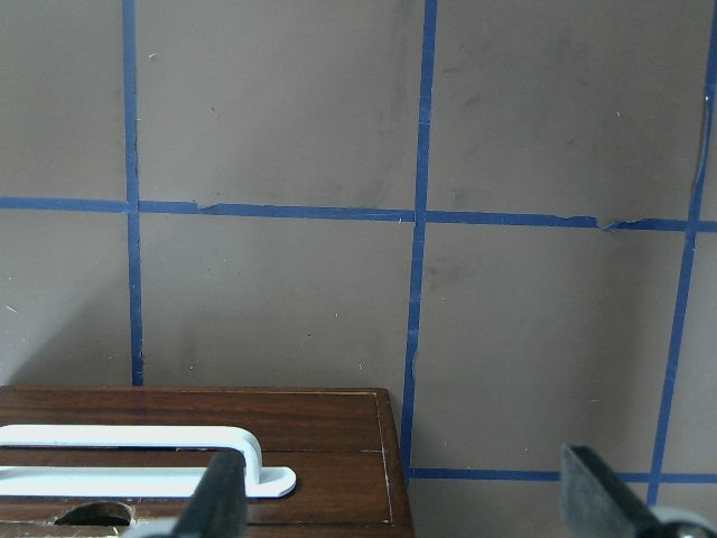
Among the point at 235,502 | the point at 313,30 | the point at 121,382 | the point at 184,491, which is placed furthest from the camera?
the point at 121,382

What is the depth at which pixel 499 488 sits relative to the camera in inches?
19.12

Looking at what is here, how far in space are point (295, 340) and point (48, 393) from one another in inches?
8.34

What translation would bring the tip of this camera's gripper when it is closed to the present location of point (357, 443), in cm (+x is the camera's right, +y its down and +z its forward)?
(-1.4, 6.3, 20.6)

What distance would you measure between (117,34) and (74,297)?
0.223 metres

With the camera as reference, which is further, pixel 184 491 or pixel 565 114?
pixel 565 114

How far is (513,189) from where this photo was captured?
0.440 m

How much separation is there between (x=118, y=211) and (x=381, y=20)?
0.881 feet

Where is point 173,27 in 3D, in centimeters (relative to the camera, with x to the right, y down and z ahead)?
(-15.0, -19.5, 41.6)

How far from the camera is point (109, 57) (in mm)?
419

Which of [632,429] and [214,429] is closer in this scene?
[214,429]

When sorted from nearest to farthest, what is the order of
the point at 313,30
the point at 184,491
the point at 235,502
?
1. the point at 235,502
2. the point at 184,491
3. the point at 313,30

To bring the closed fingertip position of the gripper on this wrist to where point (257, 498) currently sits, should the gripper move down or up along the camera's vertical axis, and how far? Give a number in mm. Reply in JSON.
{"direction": "down", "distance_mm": 75}

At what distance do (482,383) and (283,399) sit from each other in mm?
177

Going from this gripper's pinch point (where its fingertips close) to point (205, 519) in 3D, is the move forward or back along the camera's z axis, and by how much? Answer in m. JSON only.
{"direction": "back", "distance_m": 0.049}

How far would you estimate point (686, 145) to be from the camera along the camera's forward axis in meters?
0.436

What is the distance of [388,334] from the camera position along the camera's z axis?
0.460 metres

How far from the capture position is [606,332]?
462 mm

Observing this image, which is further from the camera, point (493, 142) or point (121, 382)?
point (121, 382)

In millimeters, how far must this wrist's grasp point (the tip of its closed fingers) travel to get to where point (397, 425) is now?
325

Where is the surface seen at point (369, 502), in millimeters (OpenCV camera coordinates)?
(5, 134, 300)

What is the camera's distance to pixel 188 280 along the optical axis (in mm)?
450

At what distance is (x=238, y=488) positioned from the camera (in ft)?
0.448

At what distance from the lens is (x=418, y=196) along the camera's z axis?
1.444ft

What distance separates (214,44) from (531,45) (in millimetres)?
256

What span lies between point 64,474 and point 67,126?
0.276 metres

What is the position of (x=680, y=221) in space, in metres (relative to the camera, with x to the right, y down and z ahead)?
(0.276, -0.043, 0.447)
